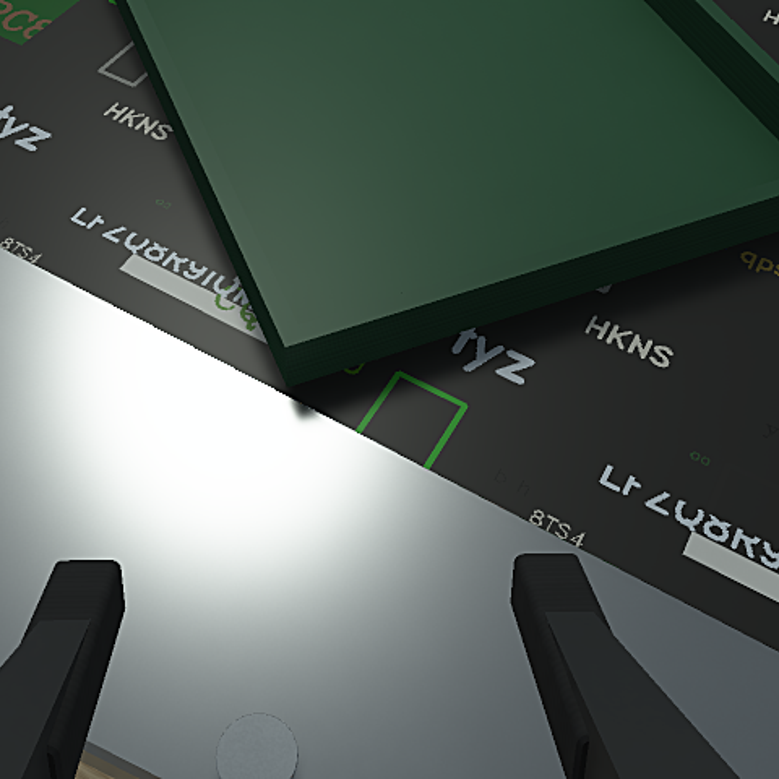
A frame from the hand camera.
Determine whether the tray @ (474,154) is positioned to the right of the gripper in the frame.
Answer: Yes
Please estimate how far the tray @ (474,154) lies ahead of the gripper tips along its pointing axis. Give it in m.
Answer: 0.236
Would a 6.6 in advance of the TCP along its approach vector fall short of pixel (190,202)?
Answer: Yes
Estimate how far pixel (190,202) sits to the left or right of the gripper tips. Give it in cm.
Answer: 4.4 left
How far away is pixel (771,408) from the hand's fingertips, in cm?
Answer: 20.6
